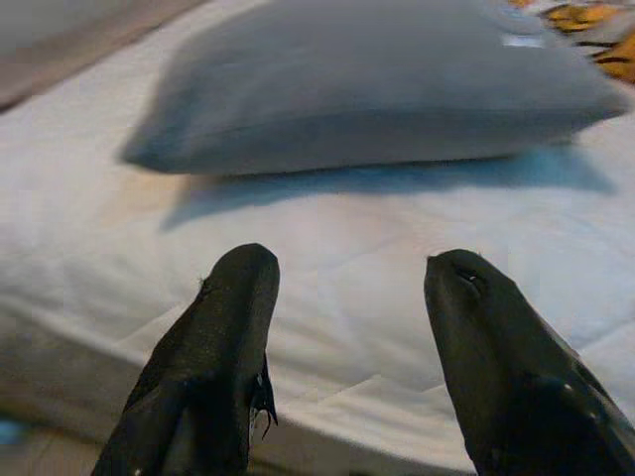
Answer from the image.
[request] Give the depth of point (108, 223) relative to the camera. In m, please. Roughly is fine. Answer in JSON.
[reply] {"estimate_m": 0.42}
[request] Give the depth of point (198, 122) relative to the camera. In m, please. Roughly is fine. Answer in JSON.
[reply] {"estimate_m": 0.34}
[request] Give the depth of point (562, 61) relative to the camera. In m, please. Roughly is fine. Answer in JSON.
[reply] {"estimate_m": 0.32}
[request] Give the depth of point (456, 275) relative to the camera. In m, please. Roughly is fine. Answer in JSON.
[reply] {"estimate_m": 0.09}
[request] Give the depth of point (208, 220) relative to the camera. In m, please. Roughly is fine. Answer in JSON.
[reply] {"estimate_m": 0.40}
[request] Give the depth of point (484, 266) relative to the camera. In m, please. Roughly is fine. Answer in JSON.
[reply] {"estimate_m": 0.09}
